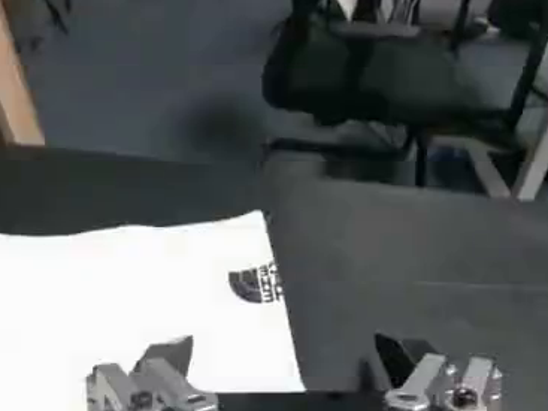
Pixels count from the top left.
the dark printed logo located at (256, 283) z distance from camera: 26 cm
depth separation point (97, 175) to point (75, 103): 200 cm
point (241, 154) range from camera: 202 cm
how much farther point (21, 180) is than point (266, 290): 8 cm
